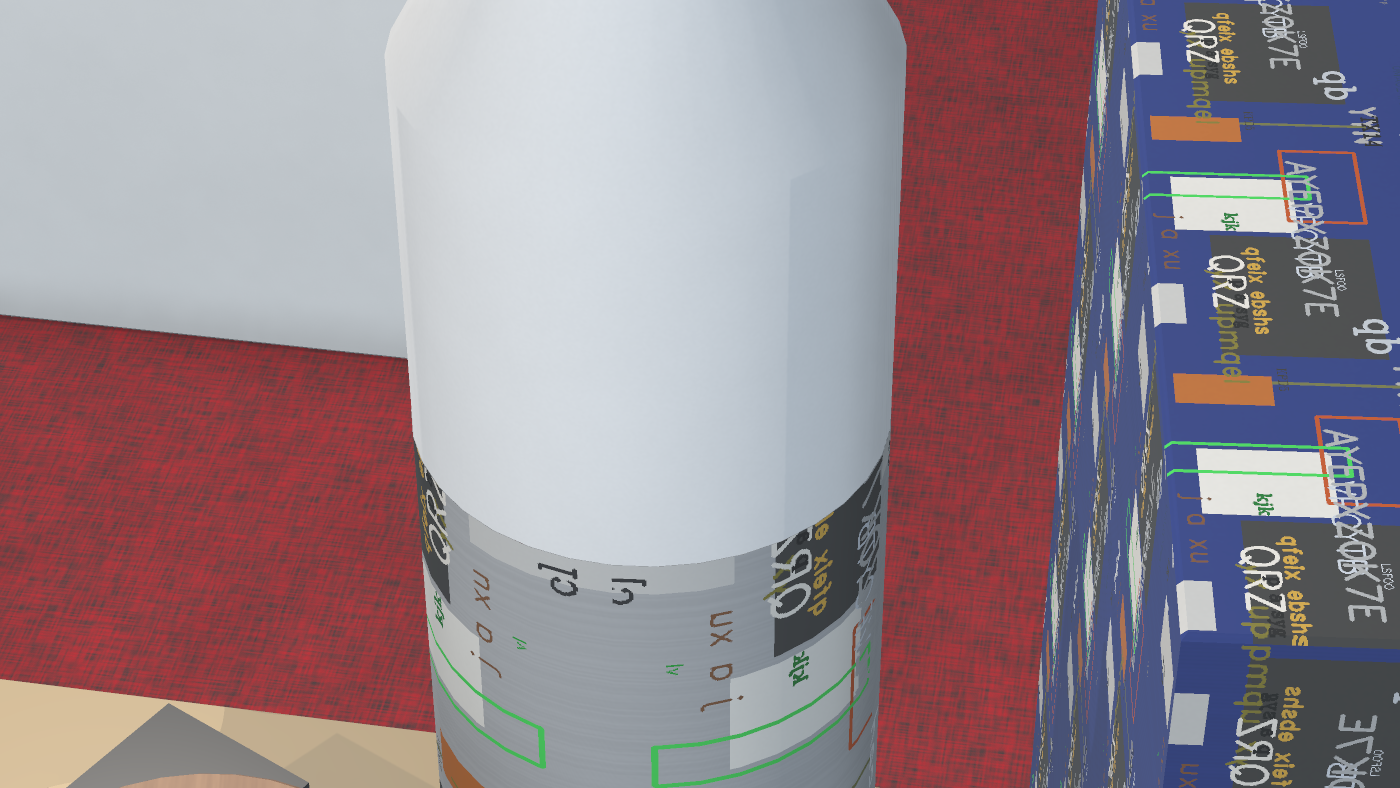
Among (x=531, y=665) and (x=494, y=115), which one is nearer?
(x=494, y=115)

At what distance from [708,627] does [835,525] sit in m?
0.029

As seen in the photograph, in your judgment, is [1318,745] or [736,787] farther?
[736,787]

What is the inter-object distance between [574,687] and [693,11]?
5.40 inches

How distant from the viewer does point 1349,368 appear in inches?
16.30

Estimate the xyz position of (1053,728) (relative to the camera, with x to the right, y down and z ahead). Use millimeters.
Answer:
(64, 61, 593)

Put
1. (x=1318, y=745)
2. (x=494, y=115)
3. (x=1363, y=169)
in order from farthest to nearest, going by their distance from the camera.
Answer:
(x=494, y=115), (x=1363, y=169), (x=1318, y=745)

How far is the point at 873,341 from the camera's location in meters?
0.564

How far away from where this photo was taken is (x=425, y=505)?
593 mm

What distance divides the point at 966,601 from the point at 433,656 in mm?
1083

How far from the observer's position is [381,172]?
175.9cm

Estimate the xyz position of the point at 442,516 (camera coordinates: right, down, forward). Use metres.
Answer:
(-0.046, 0.022, 0.585)

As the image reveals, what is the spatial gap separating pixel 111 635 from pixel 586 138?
1200 mm

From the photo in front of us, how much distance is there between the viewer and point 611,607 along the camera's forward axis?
0.572m

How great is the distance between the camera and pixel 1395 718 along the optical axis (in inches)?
15.05

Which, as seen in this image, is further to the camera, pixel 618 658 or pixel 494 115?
pixel 618 658

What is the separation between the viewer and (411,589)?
169.6cm

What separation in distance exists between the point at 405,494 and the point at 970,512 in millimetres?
303

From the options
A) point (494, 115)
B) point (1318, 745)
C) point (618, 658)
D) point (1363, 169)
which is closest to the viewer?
point (1318, 745)

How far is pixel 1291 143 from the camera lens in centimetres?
45.2

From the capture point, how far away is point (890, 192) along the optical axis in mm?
550

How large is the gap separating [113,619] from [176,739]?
3.295 ft

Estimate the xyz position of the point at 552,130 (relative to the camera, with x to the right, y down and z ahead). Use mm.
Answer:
(-23, -42, 516)
